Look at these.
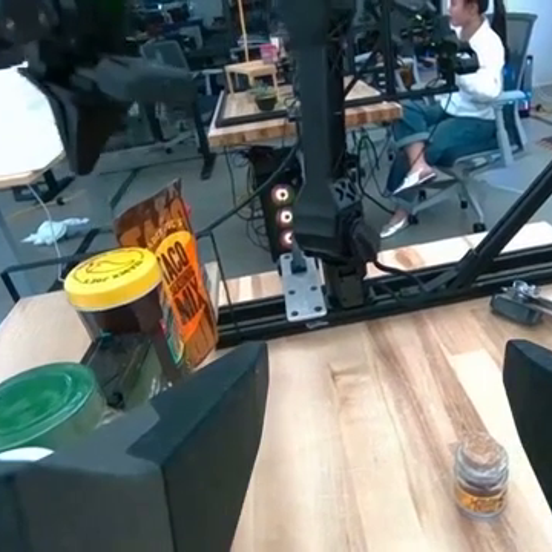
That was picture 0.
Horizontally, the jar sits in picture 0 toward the right.
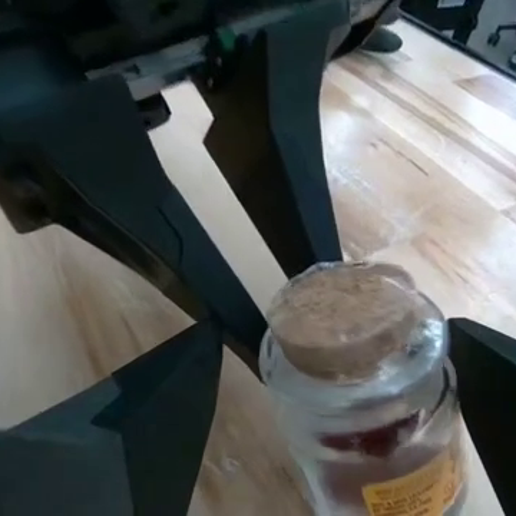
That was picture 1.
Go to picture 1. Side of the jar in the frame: right.
